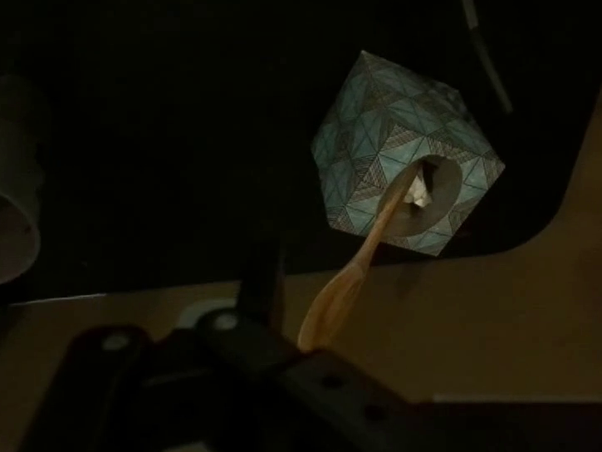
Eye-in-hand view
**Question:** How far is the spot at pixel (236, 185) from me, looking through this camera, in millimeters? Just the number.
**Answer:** 635

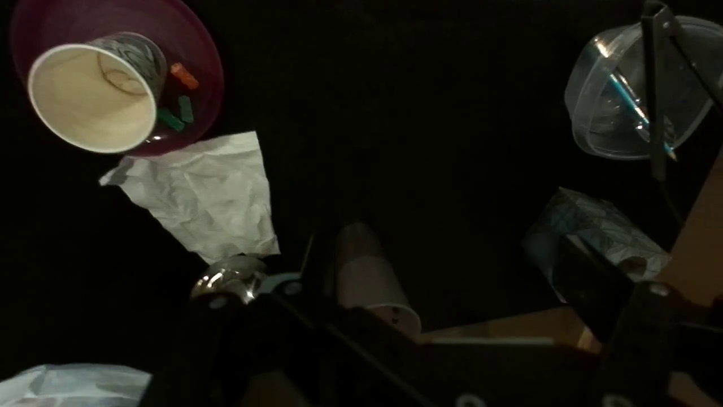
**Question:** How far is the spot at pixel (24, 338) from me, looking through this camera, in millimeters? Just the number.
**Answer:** 604

